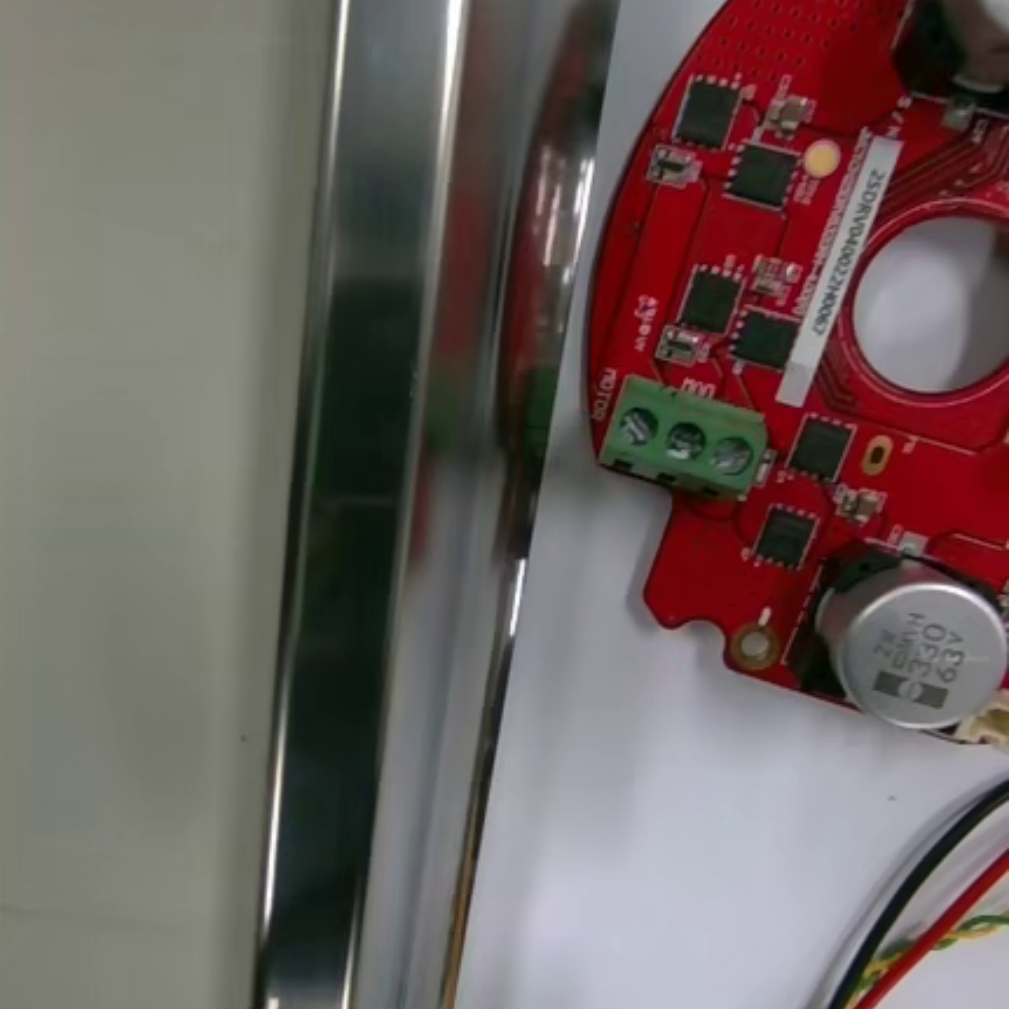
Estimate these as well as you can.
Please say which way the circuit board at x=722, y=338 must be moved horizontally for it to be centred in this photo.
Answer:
left
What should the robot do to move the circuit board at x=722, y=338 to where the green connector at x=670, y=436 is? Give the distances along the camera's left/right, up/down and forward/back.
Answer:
left by 0.8 centimeters, down by 1.3 centimeters, back by 0.9 centimeters
